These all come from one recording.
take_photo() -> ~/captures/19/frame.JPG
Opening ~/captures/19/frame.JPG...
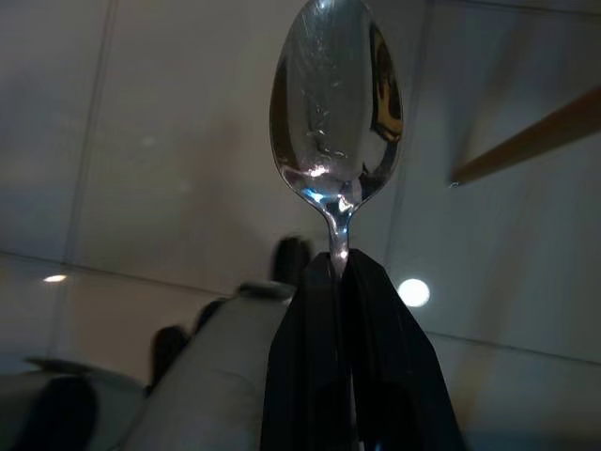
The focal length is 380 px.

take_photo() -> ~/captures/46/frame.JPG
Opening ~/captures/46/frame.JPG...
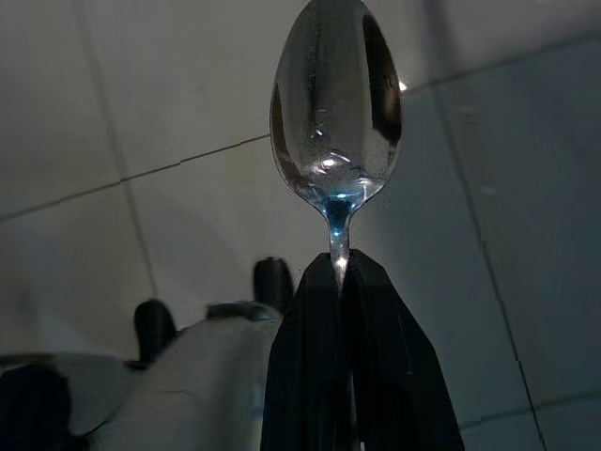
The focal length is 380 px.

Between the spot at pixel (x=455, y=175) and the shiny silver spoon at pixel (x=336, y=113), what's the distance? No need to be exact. That's roughly 59 centimeters.
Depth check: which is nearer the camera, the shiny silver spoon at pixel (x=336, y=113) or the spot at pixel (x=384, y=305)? The spot at pixel (x=384, y=305) is the nearer one.
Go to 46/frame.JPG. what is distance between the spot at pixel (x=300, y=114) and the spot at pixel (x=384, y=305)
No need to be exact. I'd say 6 centimeters.
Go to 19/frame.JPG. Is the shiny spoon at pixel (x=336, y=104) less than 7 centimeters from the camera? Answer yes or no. no
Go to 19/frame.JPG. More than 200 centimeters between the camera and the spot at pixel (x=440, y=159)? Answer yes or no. no
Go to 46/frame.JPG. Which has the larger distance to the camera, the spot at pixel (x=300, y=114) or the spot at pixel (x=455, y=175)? Farther: the spot at pixel (x=455, y=175)
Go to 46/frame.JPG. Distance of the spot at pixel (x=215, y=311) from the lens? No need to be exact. The spot at pixel (x=215, y=311) sits about 30 centimeters away.
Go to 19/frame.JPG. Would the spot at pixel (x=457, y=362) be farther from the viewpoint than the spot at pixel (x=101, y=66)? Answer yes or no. no
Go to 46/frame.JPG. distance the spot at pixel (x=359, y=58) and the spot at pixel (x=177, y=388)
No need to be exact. 17 centimeters
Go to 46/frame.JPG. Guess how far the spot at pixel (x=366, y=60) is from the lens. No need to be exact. Depth: 11 centimeters.
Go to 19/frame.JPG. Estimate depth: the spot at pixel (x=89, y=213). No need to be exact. The camera is 71 centimeters from the spot at pixel (x=89, y=213).
